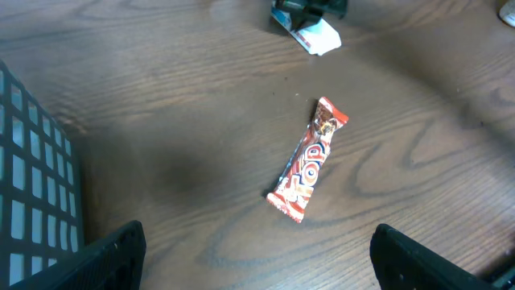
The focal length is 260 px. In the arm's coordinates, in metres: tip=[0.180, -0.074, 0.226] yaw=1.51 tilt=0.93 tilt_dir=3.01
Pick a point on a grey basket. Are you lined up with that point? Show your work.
Grey basket: pixel (42, 229)
Going straight down, the gripper lands at: (240, 265)
Error right in the picture ~ -0.158 m
Error up in the picture ~ 0.019 m
Picture right, in the arm's axes = (cos(yaw), sin(yaw)) = (cos(1.51), sin(1.51)) = (0.061, 0.998)
Picture up, in the arm's axes = (-sin(yaw), cos(yaw)) = (-0.998, 0.061)
Move = error right * picture right + error up * picture up = -0.158 * (0.061, 0.998) + 0.019 * (-0.998, 0.061) = (-0.029, -0.157) m
Goal = tip + move = (0.180, -0.074) + (-0.029, -0.157) = (0.151, -0.231) m
Length of the move = sqrt((-0.029)**2 + (-0.157)**2) = 0.160 m
Lined up (within 0.02 m)? 0.160 >= 0.02, so no
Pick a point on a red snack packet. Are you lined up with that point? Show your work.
Red snack packet: pixel (290, 196)
Going straight down, the gripper lands at: (240, 265)
Error right in the picture ~ 0.062 m
Error up in the picture ~ 0.083 m
Picture right, in the arm's axes = (cos(yaw), sin(yaw)) = (cos(1.51), sin(1.51)) = (0.061, 0.998)
Picture up, in the arm's axes = (-sin(yaw), cos(yaw)) = (-0.998, 0.061)
Move = error right * picture right + error up * picture up = 0.062 * (0.061, 0.998) + 0.083 * (-0.998, 0.061) = (-0.079, 0.067) m
Goal = tip + move = (0.180, -0.074) + (-0.079, 0.067) = (0.101, -0.007) m
Length of the move = sqrt((-0.079)**2 + 0.067**2) = 0.104 m
Lined up (within 0.02 m)? 0.104 >= 0.02, so no
